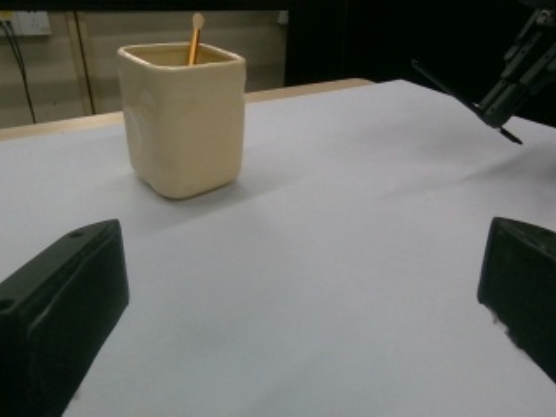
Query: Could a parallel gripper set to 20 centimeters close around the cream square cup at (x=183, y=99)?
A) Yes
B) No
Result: A
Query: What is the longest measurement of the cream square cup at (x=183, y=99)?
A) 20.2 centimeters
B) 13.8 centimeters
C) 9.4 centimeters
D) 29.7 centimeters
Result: B
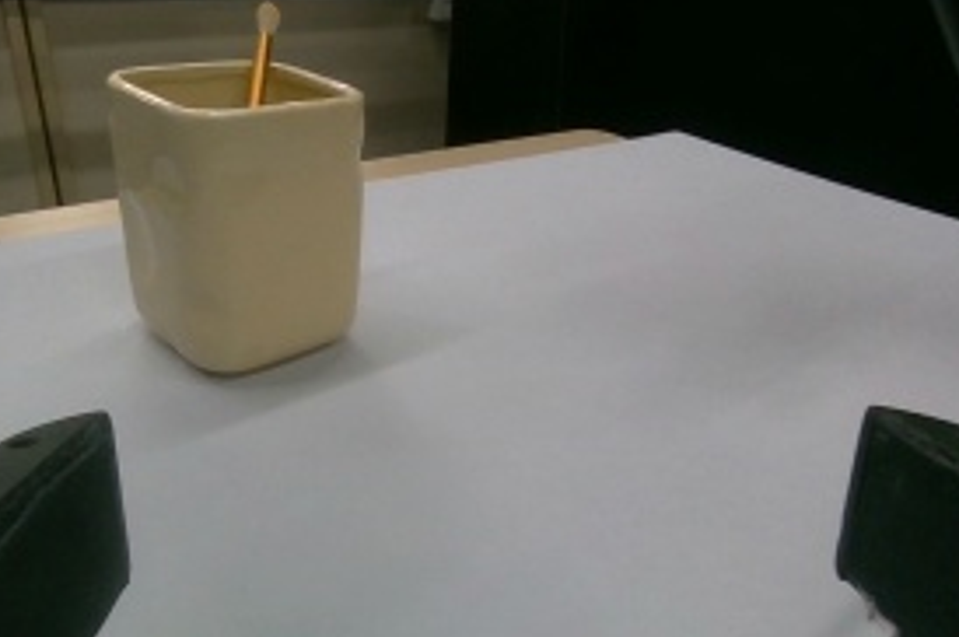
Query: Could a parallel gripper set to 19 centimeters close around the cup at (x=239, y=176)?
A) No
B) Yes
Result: B
